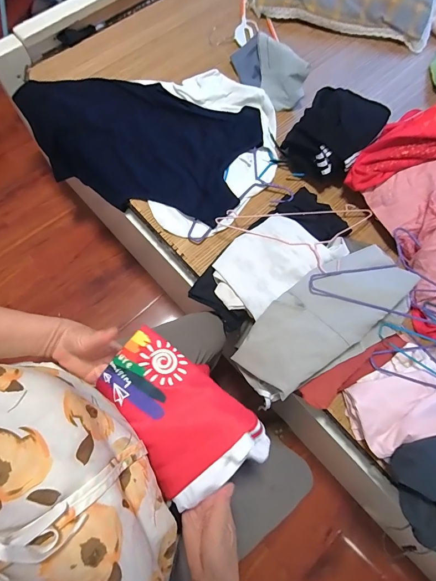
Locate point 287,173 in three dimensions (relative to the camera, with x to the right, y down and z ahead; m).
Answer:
(0.172, -0.296, 0.806)

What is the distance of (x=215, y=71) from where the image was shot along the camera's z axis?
86.2cm

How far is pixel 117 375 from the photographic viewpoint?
0.426 m

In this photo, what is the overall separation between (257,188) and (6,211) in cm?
96.6

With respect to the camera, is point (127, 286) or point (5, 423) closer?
point (5, 423)

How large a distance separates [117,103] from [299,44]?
1.903 feet

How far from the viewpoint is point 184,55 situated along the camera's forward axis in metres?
0.903

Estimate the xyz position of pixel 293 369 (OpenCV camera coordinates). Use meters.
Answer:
(0.131, 0.137, 0.566)

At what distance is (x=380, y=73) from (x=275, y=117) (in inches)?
15.73

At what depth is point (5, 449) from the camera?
0.791 feet

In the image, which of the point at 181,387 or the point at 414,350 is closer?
the point at 181,387

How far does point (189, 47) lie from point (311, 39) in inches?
14.51

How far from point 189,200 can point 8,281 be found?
786 millimetres

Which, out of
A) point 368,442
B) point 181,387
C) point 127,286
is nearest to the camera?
point 181,387

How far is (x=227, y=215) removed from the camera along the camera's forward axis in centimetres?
73.6

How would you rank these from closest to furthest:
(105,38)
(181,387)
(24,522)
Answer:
(24,522) → (181,387) → (105,38)

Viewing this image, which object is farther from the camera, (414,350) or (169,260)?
(169,260)

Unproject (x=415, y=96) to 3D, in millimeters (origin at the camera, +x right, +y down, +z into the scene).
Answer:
(560, -554, 930)

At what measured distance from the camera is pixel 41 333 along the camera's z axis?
426 mm

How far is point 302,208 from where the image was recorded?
29.87 inches

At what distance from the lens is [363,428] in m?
0.620

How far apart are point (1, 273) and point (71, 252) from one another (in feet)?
0.862

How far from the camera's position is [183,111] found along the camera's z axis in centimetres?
82.3
